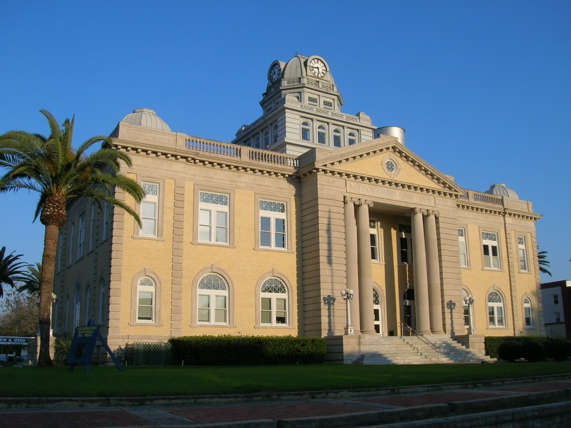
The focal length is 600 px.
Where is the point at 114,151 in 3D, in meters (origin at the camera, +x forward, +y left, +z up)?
(27.64, 7.88, 2.86)

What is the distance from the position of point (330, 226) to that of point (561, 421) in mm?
25623

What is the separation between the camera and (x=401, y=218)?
139ft

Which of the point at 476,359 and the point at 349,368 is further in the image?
the point at 476,359

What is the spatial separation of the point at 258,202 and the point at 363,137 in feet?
92.4

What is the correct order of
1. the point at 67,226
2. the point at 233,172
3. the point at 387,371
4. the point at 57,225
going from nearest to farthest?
the point at 387,371
the point at 57,225
the point at 233,172
the point at 67,226

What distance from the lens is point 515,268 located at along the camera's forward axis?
48719mm

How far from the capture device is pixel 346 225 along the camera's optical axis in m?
36.6

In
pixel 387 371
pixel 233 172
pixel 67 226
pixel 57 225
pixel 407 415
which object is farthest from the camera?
pixel 67 226

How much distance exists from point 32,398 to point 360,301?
2669cm

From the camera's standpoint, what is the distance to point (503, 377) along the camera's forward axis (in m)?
19.9

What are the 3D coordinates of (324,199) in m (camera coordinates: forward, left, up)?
(36.19, -2.33, 0.89)

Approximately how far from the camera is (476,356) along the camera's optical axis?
35906mm

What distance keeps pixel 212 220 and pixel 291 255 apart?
5.45 m

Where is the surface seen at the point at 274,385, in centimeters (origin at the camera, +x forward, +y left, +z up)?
(1564, 30, -446)

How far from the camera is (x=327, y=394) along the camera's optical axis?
47.7 feet

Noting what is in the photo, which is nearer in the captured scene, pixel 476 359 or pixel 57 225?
pixel 57 225

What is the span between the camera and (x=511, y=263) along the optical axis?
48.2 m

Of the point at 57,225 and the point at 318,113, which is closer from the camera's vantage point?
the point at 57,225

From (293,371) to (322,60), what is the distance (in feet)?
150

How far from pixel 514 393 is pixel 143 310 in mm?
20788

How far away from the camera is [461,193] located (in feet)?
139

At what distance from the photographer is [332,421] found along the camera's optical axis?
978 centimetres
